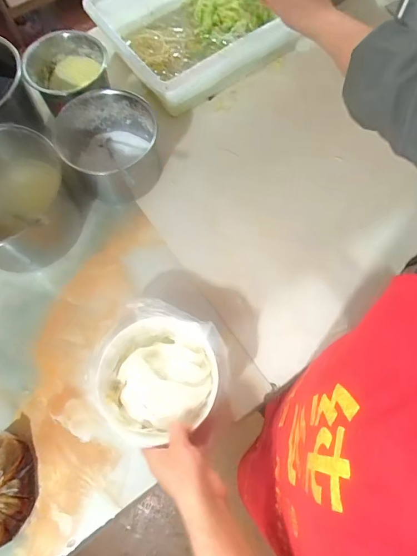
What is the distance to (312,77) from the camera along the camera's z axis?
0.745m

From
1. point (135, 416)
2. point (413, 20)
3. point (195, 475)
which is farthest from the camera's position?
point (413, 20)

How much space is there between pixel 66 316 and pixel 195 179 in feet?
1.049

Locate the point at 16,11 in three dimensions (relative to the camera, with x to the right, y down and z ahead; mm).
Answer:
(-893, -1241, 1773)

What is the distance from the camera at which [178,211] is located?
0.655 metres

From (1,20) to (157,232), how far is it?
180.3 cm

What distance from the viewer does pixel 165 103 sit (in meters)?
0.717

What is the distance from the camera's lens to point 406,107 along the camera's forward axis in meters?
0.394

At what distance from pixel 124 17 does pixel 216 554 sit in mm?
889

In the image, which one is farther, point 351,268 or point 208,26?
point 208,26

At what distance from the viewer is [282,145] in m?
0.717

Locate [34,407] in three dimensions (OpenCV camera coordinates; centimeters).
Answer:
(-25.3, 18.8, 55.1)

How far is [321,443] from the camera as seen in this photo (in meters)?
0.264

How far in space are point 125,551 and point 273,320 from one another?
1059 mm

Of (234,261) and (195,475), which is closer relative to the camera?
(195,475)

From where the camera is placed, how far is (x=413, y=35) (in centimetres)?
40.8

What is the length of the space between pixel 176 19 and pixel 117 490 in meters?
0.862

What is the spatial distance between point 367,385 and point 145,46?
0.760 meters

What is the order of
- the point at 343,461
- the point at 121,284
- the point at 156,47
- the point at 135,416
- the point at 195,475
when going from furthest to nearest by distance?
the point at 156,47 > the point at 121,284 > the point at 135,416 > the point at 195,475 > the point at 343,461

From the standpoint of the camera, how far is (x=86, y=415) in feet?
1.787

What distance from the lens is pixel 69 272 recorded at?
60.5 cm

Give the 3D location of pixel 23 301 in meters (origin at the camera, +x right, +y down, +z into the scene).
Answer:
(-0.292, 0.037, 0.601)

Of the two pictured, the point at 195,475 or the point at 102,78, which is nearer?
the point at 195,475
